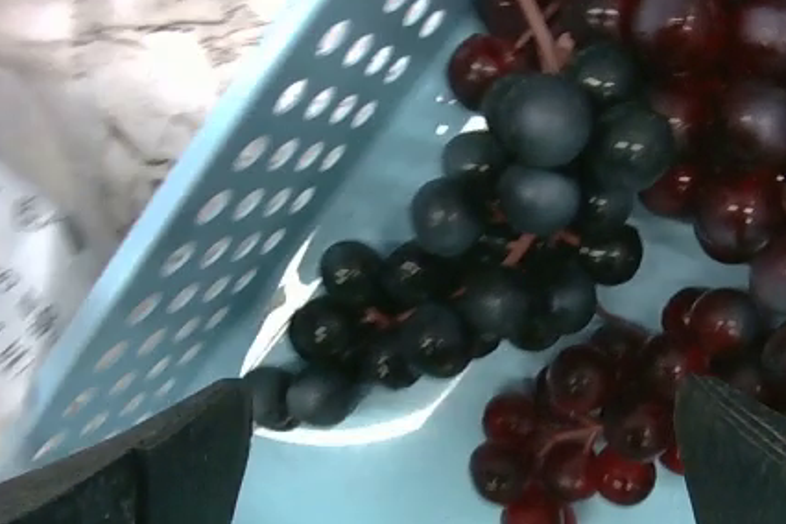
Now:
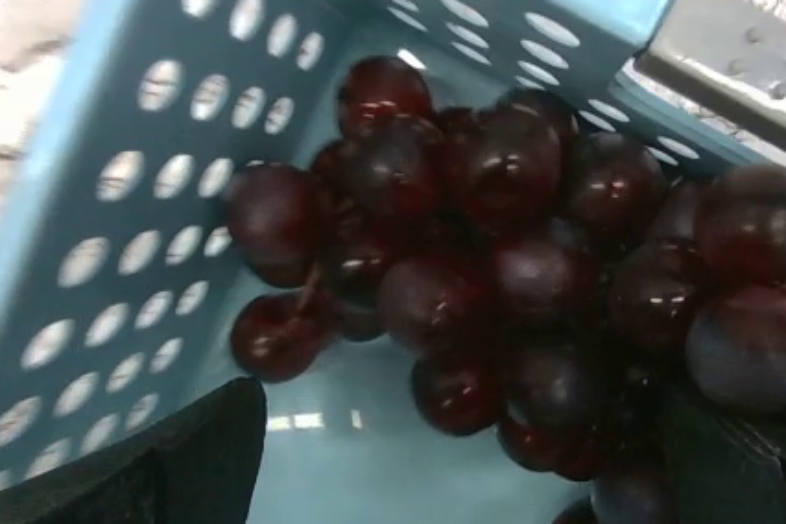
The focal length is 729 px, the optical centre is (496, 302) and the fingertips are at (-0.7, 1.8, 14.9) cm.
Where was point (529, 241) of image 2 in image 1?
[771, 4]
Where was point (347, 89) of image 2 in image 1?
out of view
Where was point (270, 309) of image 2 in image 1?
[488, 44]
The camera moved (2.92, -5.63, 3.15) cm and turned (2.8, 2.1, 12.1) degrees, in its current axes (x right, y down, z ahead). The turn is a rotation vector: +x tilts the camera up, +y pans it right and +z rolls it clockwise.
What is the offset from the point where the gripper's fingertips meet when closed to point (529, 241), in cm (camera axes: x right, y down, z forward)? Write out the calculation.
In image 1: (771, 4)
Lens distortion: small
Corrected for the turn = (771, 4) rotated by (-2.8, -2.1, -12.1) degrees = (674, 1)
Disparity in y = 1 - 241 = -240 px
Pixels from centre = 1 - 302 = -301 px
Depth = (focal length * move down - pixels from centre * move ahead) / disparity = (729 * (-5.63) - (-301) * 3.15) / (-240) = (-4104.27 - (-948.15)) / (-240) = -3156.12 / (-240) = 13.2 cm
Right of the camera = (x - centre x) * depth / focal length = (529 - 496) * 13.2 / 729 = 0.6 cm
Down from the camera = (y - centre y) * depth / focal length = (241 - 302) * 13.2 / 729 = -1.1 cm
Offset = (right, down, depth) - fingertips = (0.6, -1.1, 13.2) - (-0.7, 1.8, 14.9) = (1.3, -2.9, -1.7) cm
Between the fingers? no
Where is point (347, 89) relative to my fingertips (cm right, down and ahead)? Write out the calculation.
In image 1: out of view, so can't triangulate
Depth by eye ≈ 14.3 cm
Right of the camera = (x - centre x) * depth / focal length = (347 - 496) * 14.3 / 729 = -2.9 cm
Down from the camera = (y - centre y) * depth / focal length = (89 - 302) * 14.3 / 729 = -4.2 cm
Offset = (right, down, depth) - fingertips = (-2.9, -4.2, 14.3) - (-0.7, 1.8, 14.9) = (-2.2, -6.0, -0.6) cm
Between the fingers? no
